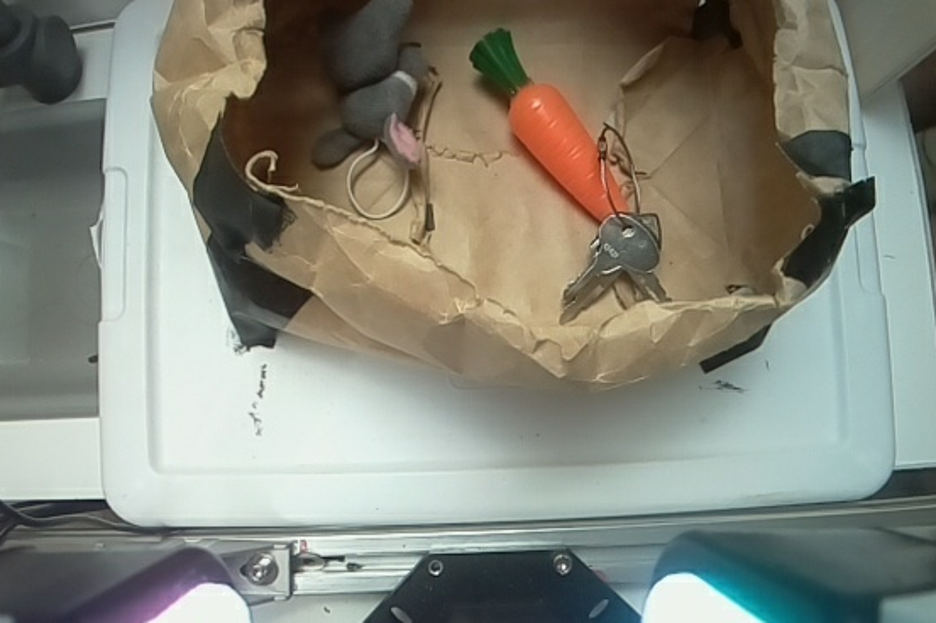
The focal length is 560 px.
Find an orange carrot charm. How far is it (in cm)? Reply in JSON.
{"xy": [544, 121], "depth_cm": 26.5}
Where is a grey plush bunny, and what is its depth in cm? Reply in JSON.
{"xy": [378, 73], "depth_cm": 25.6}
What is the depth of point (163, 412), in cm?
28.6
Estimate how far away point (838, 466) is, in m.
0.279
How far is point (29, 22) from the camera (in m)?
0.277
